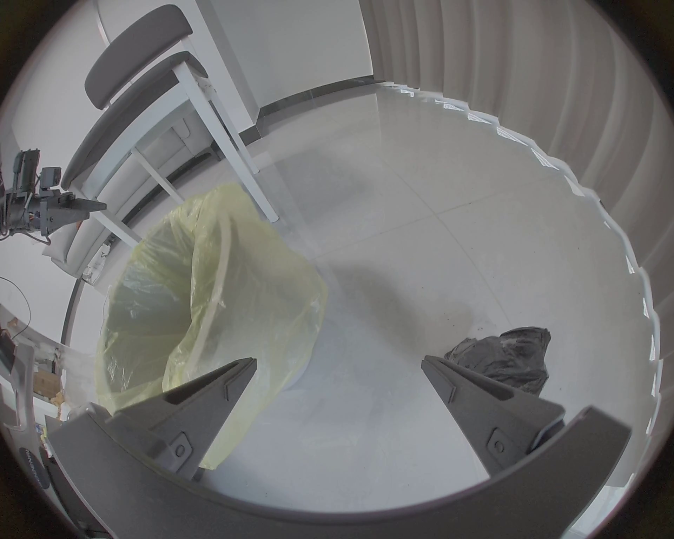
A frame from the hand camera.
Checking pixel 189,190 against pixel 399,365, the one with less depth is pixel 399,365.
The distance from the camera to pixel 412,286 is 31 cm.
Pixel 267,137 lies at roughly 91 cm from the camera.
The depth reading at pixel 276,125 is 102 cm.
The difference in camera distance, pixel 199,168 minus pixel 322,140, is 37 cm.
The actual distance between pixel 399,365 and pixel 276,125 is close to 148 cm.
